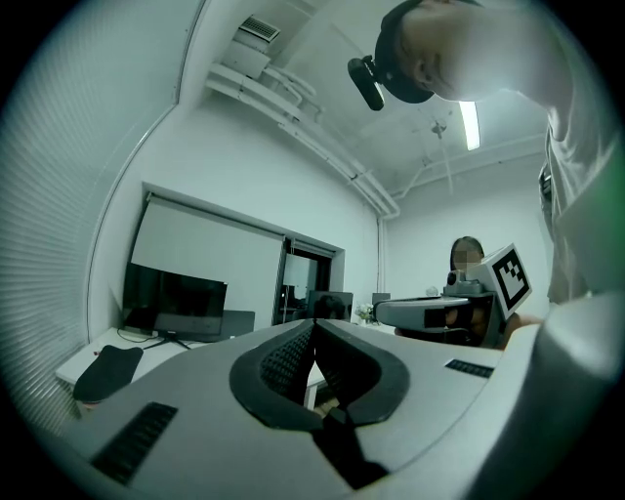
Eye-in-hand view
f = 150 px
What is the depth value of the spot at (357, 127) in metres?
1.89 m

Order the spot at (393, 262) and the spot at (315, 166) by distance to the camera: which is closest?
the spot at (315, 166)

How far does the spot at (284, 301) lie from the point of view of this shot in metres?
1.81 m

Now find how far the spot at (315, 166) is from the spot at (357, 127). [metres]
0.99 m

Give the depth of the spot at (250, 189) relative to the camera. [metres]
1.30 m

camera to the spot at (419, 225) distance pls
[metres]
2.60 m

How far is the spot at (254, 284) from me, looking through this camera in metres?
1.38 m

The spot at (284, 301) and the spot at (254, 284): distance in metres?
0.58 m

